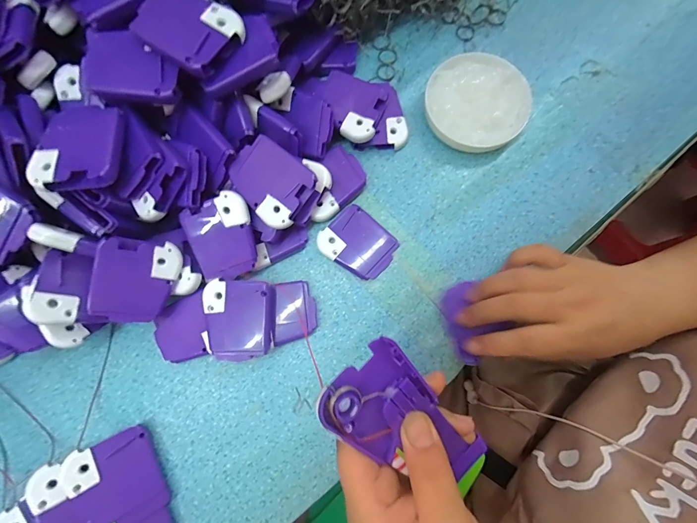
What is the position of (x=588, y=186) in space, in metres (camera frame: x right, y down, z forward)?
(0.215, -0.067, 0.287)

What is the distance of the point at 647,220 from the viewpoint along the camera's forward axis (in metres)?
1.159

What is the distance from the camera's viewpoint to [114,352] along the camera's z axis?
0.271 m

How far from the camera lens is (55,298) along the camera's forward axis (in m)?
0.221

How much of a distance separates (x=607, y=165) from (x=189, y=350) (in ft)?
1.316

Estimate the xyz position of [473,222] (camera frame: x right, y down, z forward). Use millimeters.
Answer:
(111, -35, 283)

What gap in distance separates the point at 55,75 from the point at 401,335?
0.341m

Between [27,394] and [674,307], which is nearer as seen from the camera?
[674,307]

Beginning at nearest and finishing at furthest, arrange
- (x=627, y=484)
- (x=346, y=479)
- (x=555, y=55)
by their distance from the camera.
1. (x=346, y=479)
2. (x=627, y=484)
3. (x=555, y=55)

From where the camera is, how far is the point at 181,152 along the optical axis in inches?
9.27

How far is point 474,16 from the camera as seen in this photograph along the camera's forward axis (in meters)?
0.318

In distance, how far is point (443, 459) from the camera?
161 millimetres

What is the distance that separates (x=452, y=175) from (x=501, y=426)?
24.7cm

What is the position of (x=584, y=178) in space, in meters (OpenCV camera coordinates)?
(0.213, -0.075, 0.288)

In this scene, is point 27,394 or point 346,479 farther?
point 27,394

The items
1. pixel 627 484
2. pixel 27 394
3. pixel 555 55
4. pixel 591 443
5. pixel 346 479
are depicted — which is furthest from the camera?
pixel 555 55

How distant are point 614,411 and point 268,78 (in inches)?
14.57

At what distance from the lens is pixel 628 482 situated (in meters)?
0.205

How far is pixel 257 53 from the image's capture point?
225 mm

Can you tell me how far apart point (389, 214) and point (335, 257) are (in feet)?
0.204

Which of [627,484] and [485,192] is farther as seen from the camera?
[485,192]

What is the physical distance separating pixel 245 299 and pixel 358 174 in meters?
0.143

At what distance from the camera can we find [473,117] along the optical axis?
27.8 cm
